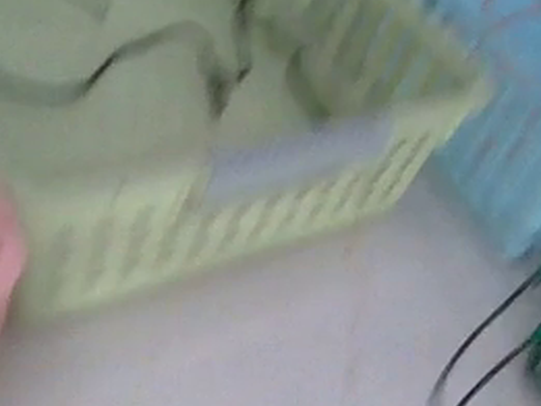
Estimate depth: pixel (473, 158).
It's about 39.3 cm away.

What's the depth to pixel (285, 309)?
I'd say 34.0 cm.

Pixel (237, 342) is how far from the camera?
Approximately 32.3 cm.

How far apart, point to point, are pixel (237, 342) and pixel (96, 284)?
That's roughly 6.3 cm.

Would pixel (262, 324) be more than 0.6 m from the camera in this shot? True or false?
false

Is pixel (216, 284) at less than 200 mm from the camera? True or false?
false

